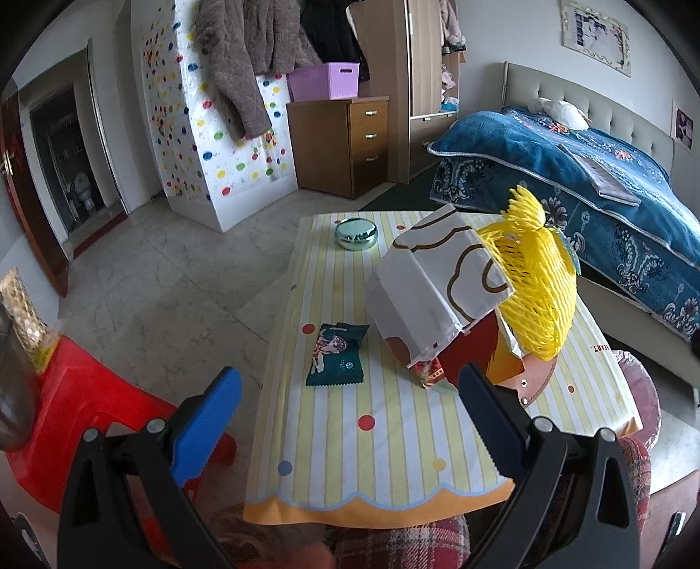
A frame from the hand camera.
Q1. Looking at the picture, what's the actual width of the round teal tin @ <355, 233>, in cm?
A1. about 6.9 cm

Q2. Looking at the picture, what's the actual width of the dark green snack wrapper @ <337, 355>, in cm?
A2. about 4.5 cm

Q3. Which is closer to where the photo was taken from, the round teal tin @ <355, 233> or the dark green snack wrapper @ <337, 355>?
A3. the dark green snack wrapper

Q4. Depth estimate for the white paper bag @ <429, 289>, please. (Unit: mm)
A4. about 229 mm

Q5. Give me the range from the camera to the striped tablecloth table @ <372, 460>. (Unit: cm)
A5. about 19.8 cm

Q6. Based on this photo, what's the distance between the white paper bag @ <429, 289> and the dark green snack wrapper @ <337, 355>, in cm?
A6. about 10.9 cm

